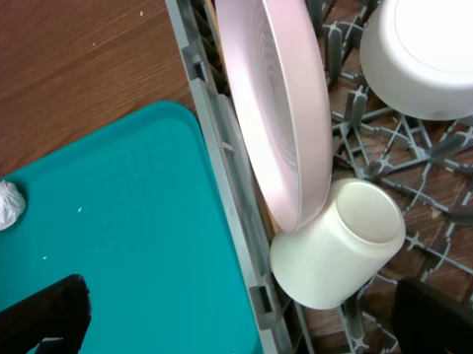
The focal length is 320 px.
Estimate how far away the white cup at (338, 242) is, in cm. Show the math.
Physical size ≈ 9.2 cm
Opposite edges: (286, 291), (388, 196)
Apparent size = √((388 − 286)² + (291 − 196)²) = 139 px
Depth = focal length × physical size / apparent size = 320 × 9.2 / 139 = 21.2 cm
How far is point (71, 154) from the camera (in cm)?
39.2
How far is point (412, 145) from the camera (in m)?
0.277
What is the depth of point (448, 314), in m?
0.071
